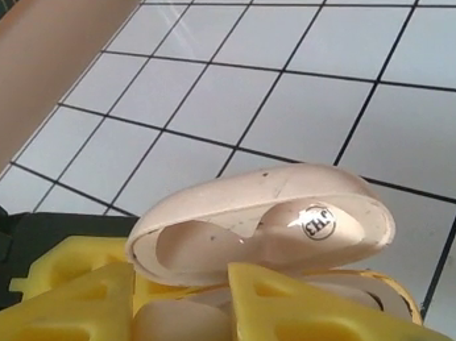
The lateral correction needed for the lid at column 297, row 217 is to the right.
